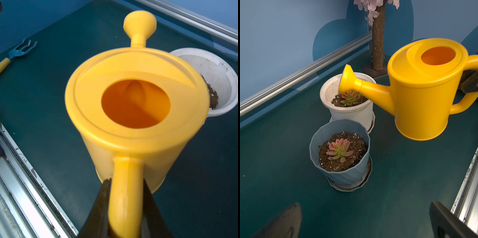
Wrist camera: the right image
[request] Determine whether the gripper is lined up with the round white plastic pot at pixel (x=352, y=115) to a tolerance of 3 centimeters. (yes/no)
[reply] no
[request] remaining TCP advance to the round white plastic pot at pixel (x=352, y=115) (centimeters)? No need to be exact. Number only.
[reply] 27
